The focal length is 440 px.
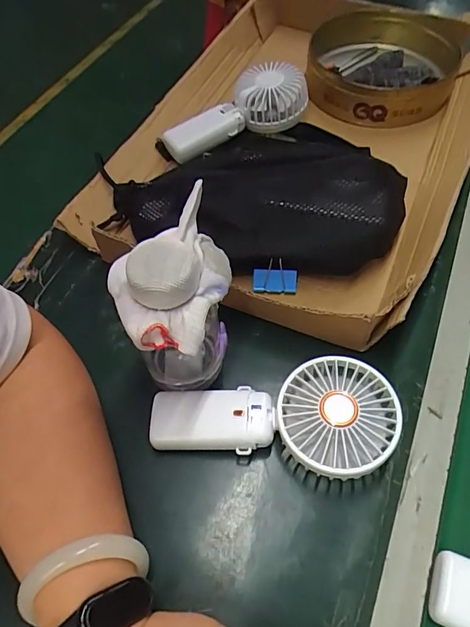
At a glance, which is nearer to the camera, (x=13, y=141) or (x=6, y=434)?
(x=6, y=434)

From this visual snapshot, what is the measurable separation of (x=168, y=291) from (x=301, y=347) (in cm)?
17.0

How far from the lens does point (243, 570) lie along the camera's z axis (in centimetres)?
30.7

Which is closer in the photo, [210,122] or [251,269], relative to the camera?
[251,269]

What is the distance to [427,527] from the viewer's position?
0.326 meters

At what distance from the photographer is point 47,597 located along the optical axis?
24.7cm

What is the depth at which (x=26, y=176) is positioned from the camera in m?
1.473

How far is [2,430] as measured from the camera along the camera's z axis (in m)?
0.278

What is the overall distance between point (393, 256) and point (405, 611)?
29.2cm

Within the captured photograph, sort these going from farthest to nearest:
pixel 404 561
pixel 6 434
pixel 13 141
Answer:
pixel 13 141, pixel 404 561, pixel 6 434

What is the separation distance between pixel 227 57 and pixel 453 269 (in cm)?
43.4

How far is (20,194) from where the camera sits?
4.755 ft

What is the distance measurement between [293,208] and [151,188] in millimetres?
145

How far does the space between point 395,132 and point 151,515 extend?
520 mm

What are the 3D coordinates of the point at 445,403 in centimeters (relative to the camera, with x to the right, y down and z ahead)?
(17.9, 7.6, 37.1)

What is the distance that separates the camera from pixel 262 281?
1.370 ft

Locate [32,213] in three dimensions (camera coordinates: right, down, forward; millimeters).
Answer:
(-668, -329, 1448)

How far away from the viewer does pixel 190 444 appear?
0.334m

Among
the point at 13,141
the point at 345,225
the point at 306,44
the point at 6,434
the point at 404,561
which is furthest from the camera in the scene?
the point at 13,141

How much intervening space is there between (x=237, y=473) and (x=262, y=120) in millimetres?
394

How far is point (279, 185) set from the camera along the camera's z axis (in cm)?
41.2

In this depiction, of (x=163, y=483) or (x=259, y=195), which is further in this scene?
(x=259, y=195)

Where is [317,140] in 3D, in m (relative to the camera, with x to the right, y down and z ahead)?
(0.098, -0.205, 0.518)
